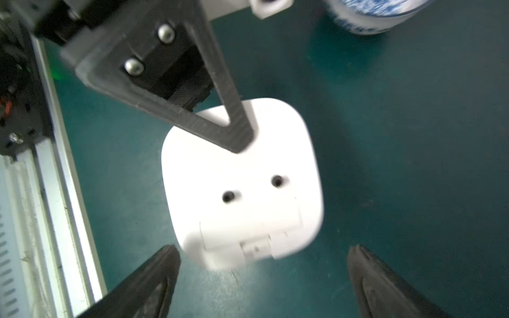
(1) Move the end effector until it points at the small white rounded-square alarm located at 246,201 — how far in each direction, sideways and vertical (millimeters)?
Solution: 11 left; 19 up
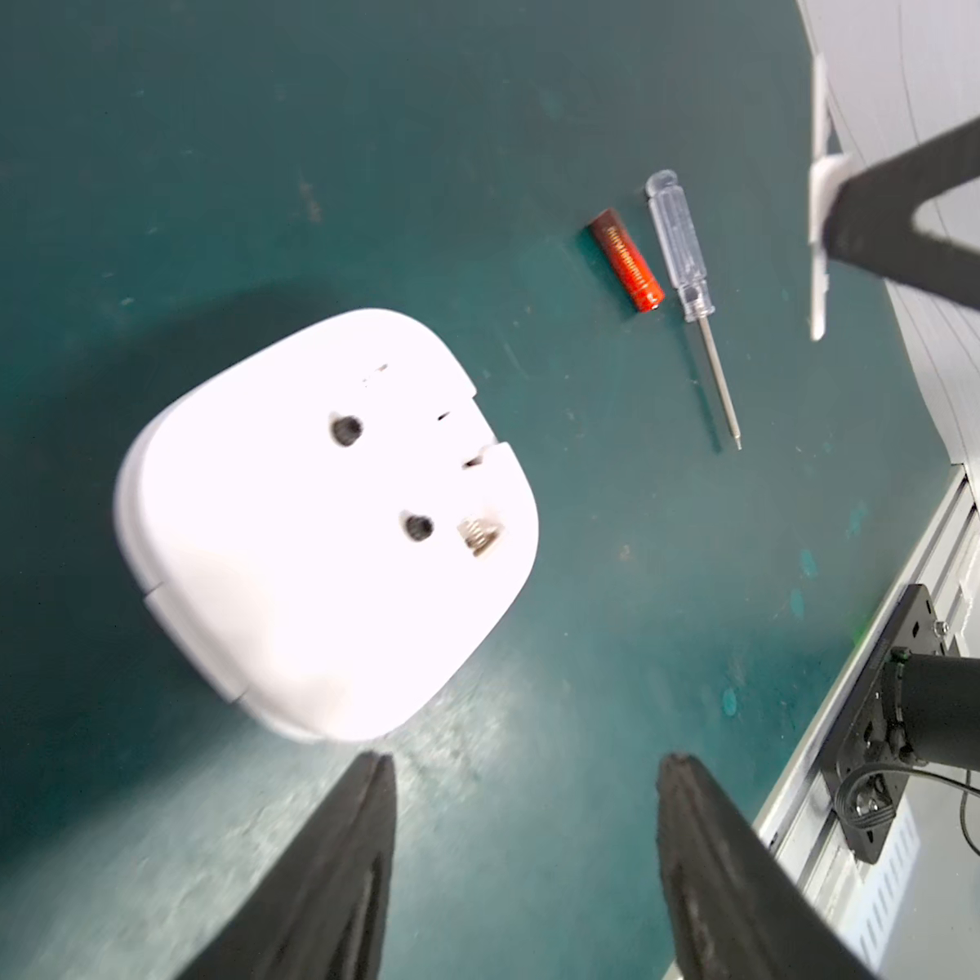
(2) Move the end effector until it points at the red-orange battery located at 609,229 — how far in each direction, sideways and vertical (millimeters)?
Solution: 37 right; 69 up
